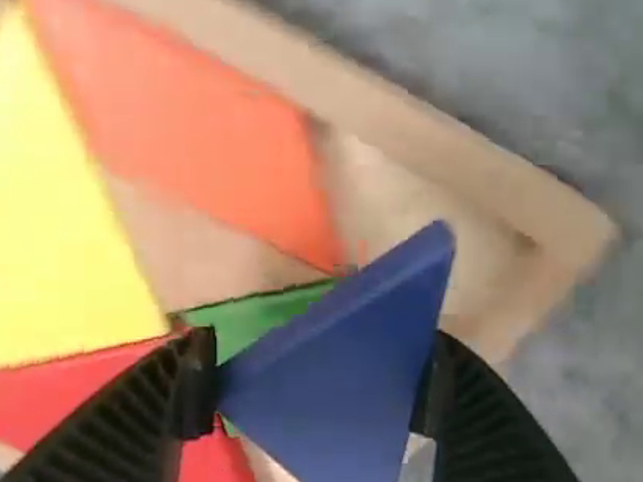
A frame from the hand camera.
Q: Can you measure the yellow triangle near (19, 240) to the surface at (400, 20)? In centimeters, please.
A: Looks like 8.7 cm.
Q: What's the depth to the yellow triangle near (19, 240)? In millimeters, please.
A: The camera is 141 mm from the yellow triangle near (19, 240).
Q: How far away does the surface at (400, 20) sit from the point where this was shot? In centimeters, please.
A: I'd estimate 13.4 cm.
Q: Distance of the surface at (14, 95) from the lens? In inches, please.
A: I'd say 5.0 in.
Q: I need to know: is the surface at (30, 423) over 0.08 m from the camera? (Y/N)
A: Y
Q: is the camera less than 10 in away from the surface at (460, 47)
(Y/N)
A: Y
